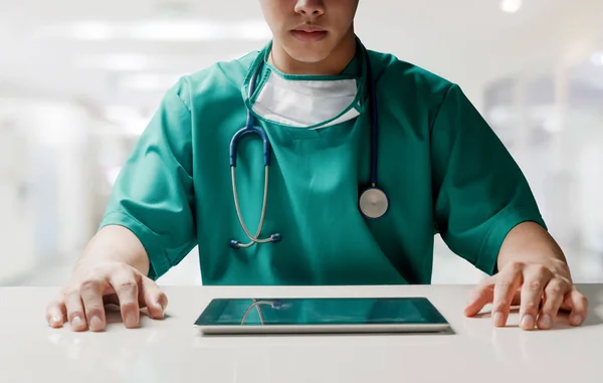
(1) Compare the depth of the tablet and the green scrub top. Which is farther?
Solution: It would be the green scrub top.
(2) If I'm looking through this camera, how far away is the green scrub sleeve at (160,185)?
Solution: Its depth is about 1.27 meters.
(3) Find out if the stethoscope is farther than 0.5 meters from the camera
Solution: Yep.
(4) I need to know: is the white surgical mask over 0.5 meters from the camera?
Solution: Yep.
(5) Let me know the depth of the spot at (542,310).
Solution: Somewhere near 0.97 meters.
